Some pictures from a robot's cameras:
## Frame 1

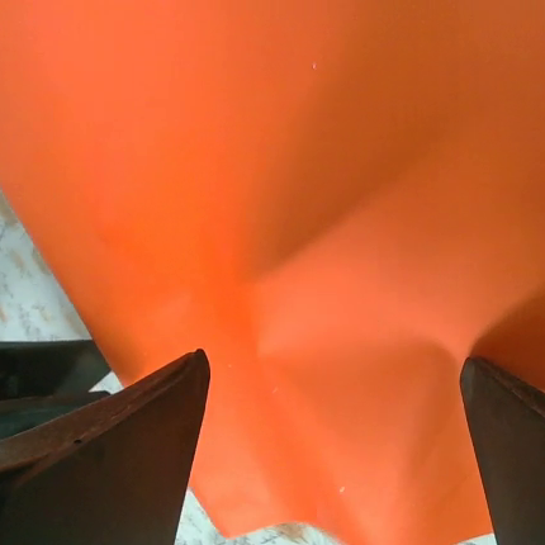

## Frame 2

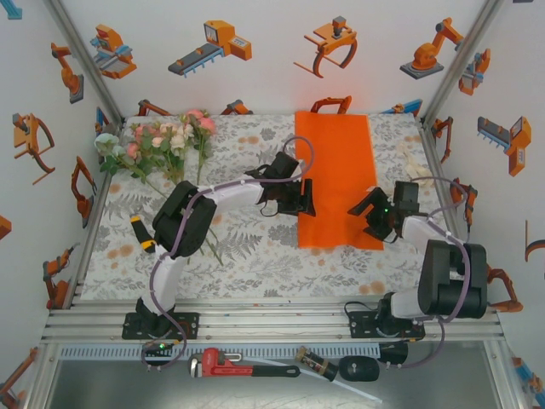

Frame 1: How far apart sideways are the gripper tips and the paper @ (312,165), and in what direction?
Roughly 0.6 cm left.

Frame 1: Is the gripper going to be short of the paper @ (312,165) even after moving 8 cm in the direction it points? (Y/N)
N

